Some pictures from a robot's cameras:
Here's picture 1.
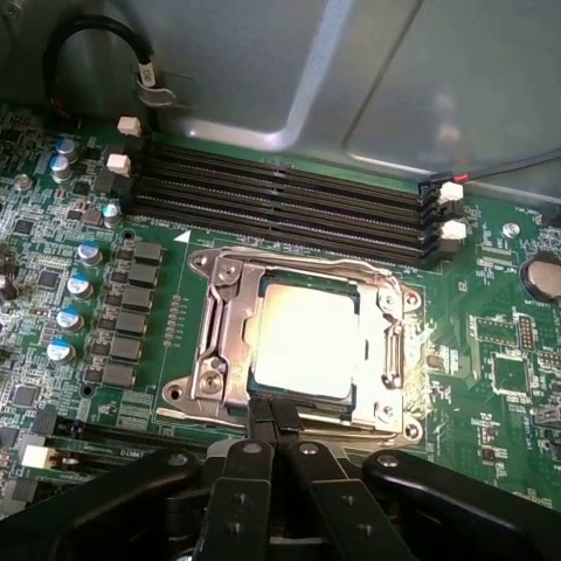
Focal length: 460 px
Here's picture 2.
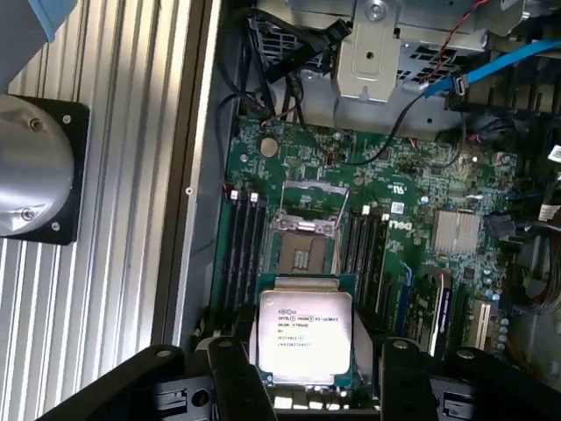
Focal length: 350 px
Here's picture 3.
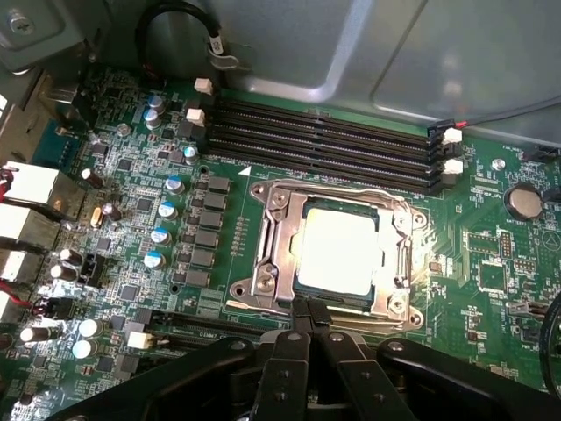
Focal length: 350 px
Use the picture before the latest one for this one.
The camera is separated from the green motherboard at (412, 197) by 368 millimeters.
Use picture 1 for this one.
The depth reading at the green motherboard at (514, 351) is 199 millimeters.
